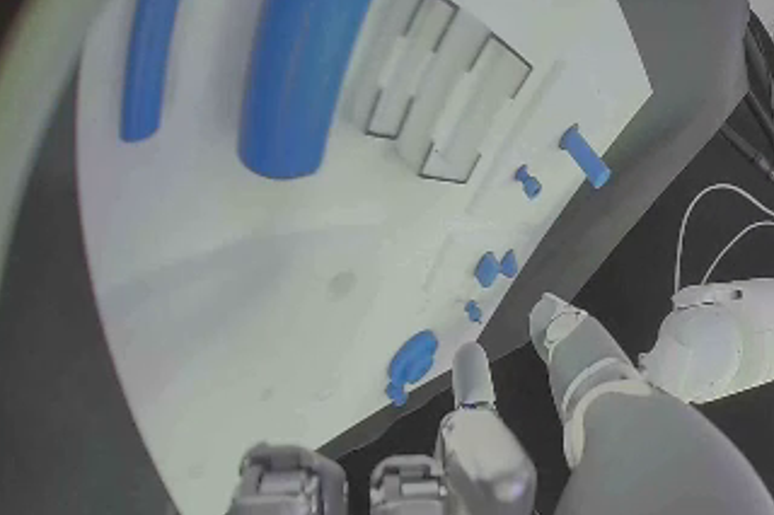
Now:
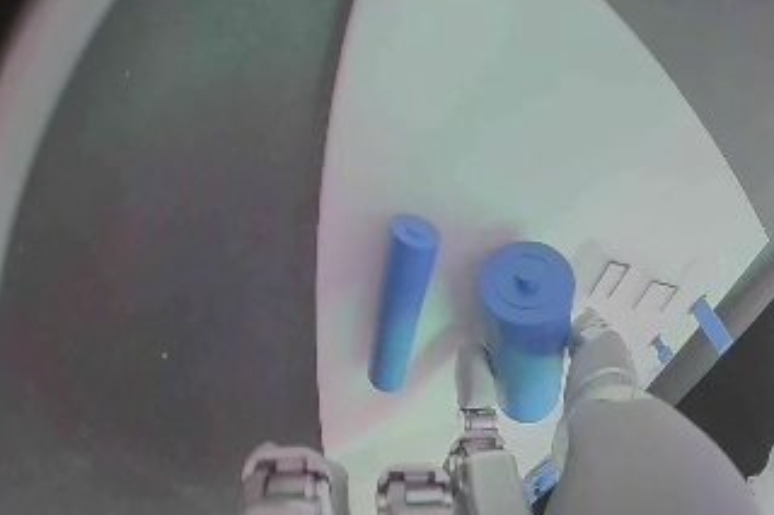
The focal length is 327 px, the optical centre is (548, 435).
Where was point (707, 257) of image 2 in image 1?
[578, 71]
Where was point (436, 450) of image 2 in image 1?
[247, 283]
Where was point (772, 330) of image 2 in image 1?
[663, 220]
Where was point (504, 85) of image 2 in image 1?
out of view
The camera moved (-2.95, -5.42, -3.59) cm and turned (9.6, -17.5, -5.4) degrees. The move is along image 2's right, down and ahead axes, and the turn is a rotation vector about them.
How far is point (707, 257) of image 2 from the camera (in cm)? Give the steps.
Same point in image 1: (578, 71)
Lens distortion: too large to triangulate
Depth ~ 21.9 cm
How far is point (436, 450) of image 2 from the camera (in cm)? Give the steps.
Same point in image 1: (247, 283)
Lens distortion: too large to triangulate
Depth ~ 19.1 cm
